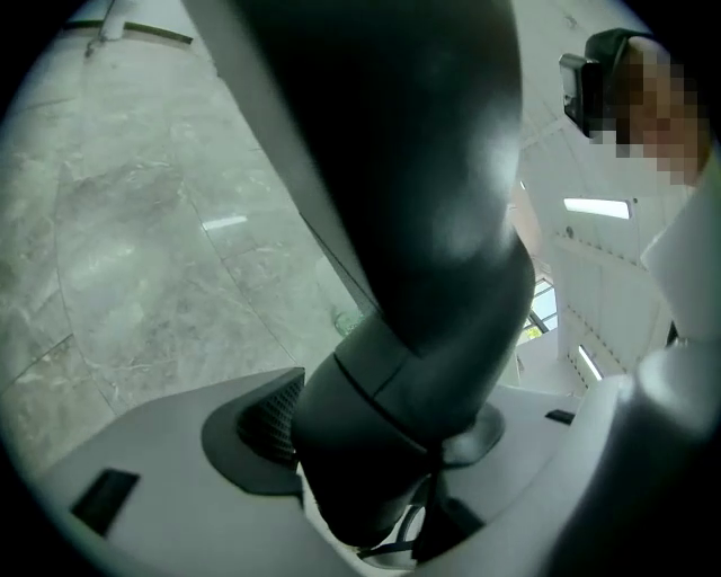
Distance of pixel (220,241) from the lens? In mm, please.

411 mm.

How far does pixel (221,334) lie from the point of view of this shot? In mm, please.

332 mm.

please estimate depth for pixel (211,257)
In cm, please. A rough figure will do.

38 cm.

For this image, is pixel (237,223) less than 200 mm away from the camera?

No.

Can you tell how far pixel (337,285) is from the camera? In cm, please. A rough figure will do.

66 cm.

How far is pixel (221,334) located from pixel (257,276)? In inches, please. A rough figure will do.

8 in.

